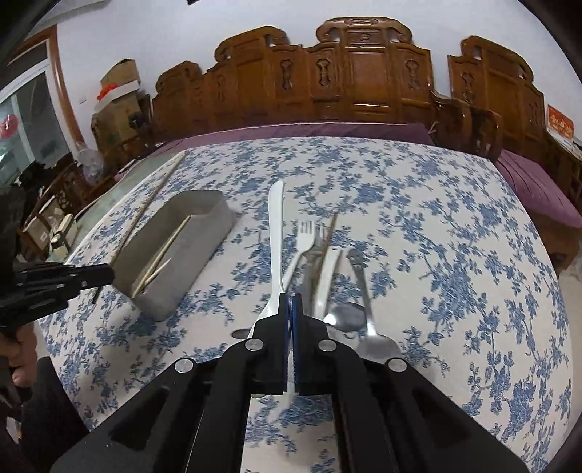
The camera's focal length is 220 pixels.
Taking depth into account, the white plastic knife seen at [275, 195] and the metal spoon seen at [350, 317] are 5.4 inches apart.
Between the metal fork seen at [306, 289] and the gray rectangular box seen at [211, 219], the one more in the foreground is the metal fork.
